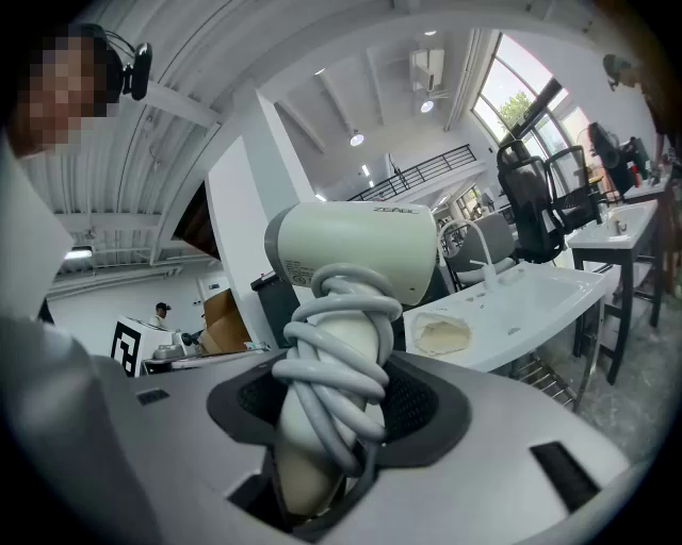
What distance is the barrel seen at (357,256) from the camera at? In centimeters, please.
Estimated at 10.1 centimeters.
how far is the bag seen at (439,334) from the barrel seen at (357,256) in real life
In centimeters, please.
Looks like 58.8 centimeters.
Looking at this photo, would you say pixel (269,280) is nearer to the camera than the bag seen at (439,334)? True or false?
False.
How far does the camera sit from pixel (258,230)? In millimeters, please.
Its depth is about 1558 millimeters.
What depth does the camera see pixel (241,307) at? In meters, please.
It's about 1.261 meters away.
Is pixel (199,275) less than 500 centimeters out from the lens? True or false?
True.
